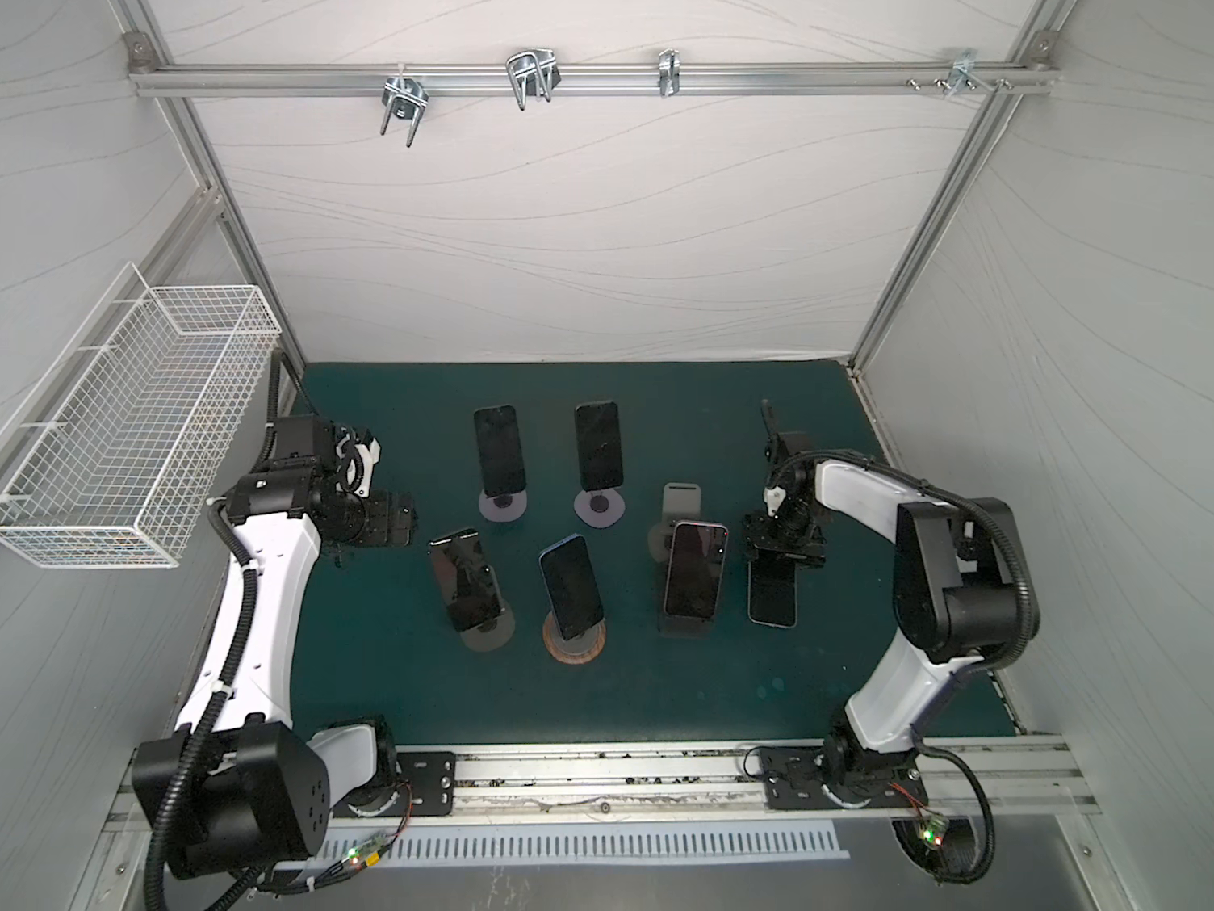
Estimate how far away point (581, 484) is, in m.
0.972
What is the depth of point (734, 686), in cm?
83.7
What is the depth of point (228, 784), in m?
0.427
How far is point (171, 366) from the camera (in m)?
0.795
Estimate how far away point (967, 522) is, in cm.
55.0
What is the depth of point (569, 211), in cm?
100.8
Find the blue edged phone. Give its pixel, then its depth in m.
(567, 574), 0.784 m
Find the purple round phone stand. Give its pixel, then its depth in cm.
(599, 509), 102.3 cm
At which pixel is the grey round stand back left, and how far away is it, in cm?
(510, 508), 102.3 cm
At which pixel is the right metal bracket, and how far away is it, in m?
(963, 72), 0.787 m
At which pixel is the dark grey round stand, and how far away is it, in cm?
(493, 635), 87.9 cm
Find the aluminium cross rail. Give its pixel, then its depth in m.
(973, 77), 0.770 m
